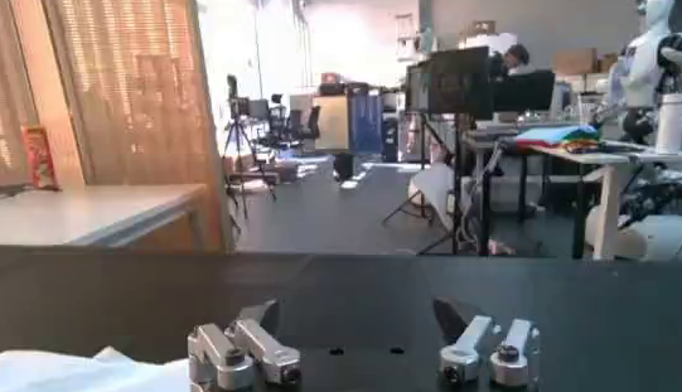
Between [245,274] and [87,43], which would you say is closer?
[245,274]

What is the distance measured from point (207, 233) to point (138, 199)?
0.244 m

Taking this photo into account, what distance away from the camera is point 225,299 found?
52.2 cm

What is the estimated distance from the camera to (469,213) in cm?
270.7

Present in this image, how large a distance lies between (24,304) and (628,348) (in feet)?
2.337

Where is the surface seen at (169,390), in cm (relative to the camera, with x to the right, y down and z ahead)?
(-13.7, 15.5, 32.1)

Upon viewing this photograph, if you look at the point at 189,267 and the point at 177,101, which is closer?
the point at 189,267

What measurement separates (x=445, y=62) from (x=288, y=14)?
4.153m

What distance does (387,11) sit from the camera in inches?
229.83

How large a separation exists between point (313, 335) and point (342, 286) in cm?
11.8

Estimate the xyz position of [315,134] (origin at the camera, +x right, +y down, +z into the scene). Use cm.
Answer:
(-38.0, -91.7, 618.9)

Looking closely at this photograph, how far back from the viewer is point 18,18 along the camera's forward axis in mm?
1616

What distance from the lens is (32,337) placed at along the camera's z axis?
0.455 metres

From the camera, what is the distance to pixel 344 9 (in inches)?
231.18

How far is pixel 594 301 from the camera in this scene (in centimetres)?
46.5

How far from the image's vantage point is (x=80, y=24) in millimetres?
1479

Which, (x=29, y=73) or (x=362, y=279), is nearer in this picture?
(x=362, y=279)

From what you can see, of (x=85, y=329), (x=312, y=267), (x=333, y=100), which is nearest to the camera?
(x=85, y=329)

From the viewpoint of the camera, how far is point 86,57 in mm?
1505

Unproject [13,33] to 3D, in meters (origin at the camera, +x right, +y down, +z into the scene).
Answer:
(-1.341, -0.663, 1.673)

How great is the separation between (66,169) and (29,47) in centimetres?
49.4

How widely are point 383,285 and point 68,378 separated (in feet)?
1.154

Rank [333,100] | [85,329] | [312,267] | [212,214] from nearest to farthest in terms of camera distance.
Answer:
[85,329], [312,267], [212,214], [333,100]
